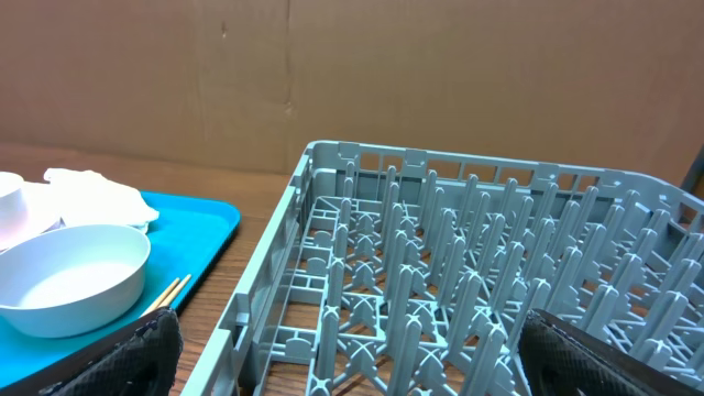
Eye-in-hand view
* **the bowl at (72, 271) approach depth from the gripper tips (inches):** 8.2
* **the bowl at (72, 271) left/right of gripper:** left
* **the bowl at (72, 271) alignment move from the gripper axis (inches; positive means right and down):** -10.7, 5.4
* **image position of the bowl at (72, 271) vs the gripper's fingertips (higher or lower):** higher
